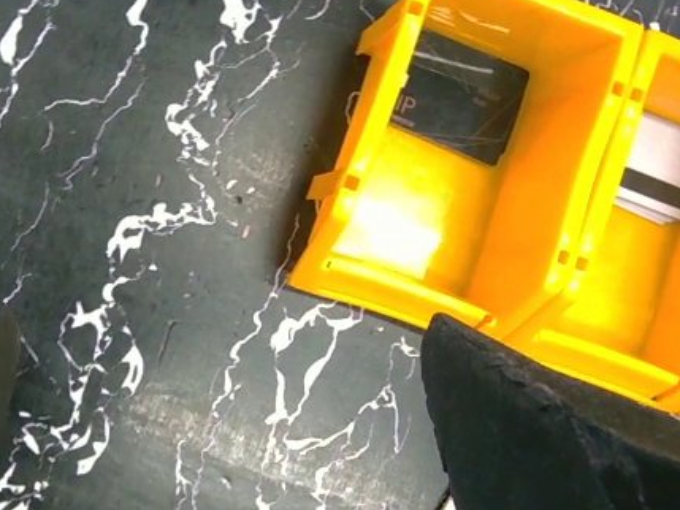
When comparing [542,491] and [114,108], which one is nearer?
[542,491]

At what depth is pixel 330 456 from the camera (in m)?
0.409

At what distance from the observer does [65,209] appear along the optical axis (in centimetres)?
36.3

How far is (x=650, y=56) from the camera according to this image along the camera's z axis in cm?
36.4

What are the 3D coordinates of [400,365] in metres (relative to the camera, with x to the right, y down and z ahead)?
(0.034, 0.065, 0.419)

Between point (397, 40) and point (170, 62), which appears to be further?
point (170, 62)

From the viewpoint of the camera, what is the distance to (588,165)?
359 millimetres

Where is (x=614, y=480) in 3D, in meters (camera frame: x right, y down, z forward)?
(0.030, 0.025, 0.082)

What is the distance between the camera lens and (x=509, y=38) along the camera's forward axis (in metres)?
0.394

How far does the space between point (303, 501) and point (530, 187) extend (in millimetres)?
220

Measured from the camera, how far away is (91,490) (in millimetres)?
372

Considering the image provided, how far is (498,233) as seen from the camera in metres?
0.414

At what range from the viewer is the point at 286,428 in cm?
40.1

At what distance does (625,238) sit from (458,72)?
0.482 feet

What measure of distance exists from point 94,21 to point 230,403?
23.0 centimetres

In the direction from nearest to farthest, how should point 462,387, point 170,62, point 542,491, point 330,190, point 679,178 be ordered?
point 542,491 → point 462,387 → point 330,190 → point 170,62 → point 679,178

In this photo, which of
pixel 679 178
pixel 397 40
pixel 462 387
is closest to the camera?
pixel 462 387

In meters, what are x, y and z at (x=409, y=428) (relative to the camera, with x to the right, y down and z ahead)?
(0.039, 0.103, 0.422)

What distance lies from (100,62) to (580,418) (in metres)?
0.343

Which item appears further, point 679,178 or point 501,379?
point 679,178

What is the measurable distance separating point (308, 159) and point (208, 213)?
66mm

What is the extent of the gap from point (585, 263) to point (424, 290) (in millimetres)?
79

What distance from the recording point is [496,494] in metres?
0.113
